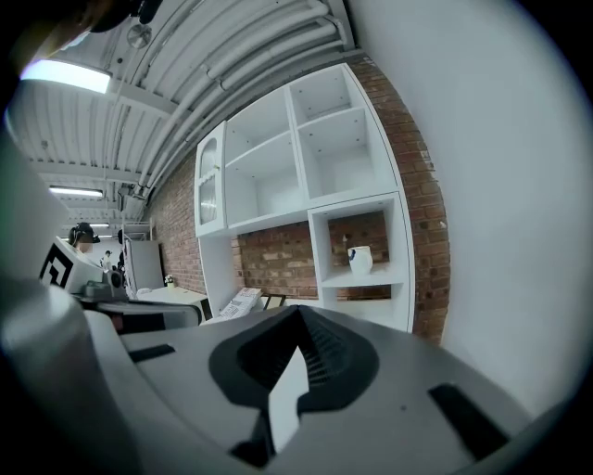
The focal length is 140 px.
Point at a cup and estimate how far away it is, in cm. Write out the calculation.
Position in the image: (360, 260)
Edges: (349, 262), (372, 259)
Size in pixels = √((372 - 349)² + (262 - 259)²) = 23 px
True size ≈ 7.8 cm
Depth = focal length · true size / size in pixels = 140 · 7.8 / 23 = 47.5 cm
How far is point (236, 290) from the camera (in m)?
0.946
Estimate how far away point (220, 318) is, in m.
0.716
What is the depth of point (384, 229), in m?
0.626
